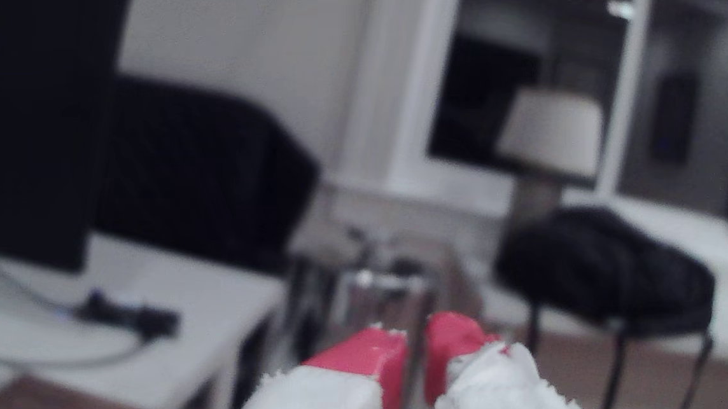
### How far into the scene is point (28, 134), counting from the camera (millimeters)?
Close to 504 mm.

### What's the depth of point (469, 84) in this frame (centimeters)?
Its depth is about 118.2 cm.

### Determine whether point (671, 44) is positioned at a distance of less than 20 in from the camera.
Nope.

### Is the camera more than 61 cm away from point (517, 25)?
Yep.

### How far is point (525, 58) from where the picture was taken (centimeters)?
Somewhere near 118.1 cm.

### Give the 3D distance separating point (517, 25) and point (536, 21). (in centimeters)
About 3.3 cm, straight-line.

